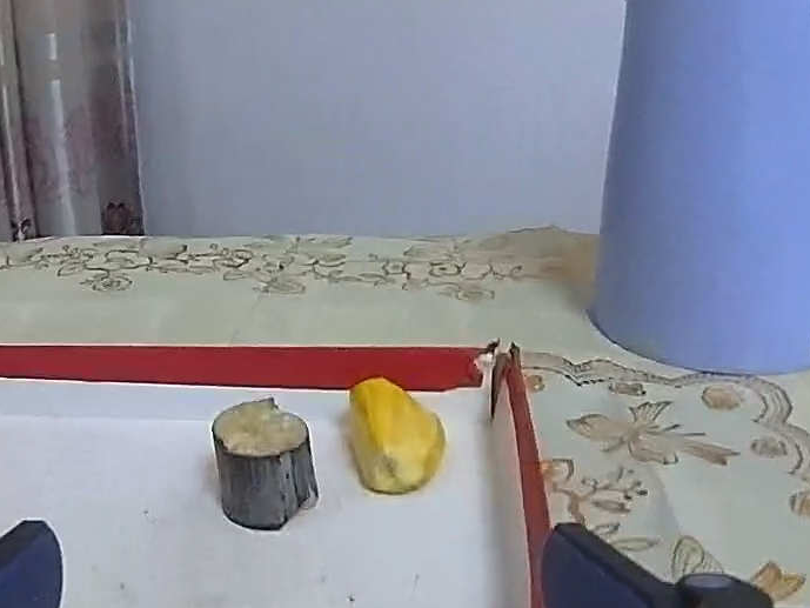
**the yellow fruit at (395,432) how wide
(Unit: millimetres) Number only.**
36

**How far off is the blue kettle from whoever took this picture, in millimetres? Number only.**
411

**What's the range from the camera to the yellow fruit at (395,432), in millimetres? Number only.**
329

